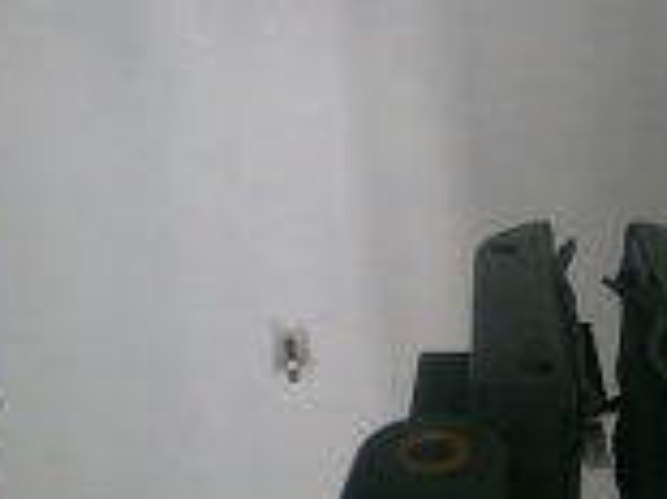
distance camera to the surface at (x=389, y=139) = 29.3 centimetres
the surface at (x=329, y=204) z distance from camera = 29.5 centimetres
distant one of the surface at (x=45, y=389), the surface at (x=497, y=324) = the surface at (x=45, y=389)
real distance the surface at (x=329, y=204) to the surface at (x=187, y=221) = 4.3 centimetres
Euclidean the surface at (x=294, y=58)–the surface at (x=497, y=324) = 21.8 centimetres
the surface at (x=187, y=221) distance from lens = 29.8 centimetres
